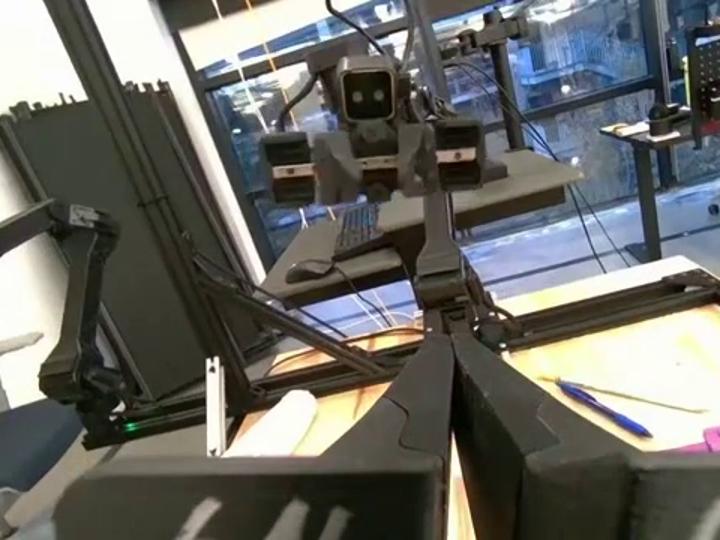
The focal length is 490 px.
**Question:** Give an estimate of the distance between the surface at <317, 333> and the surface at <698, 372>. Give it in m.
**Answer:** 0.50 metres.

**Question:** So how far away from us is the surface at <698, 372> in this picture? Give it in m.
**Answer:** 0.53 metres.

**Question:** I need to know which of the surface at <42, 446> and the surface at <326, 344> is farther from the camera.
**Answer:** The surface at <42, 446>.

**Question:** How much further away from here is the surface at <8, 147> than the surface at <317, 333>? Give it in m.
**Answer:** 1.95 metres.

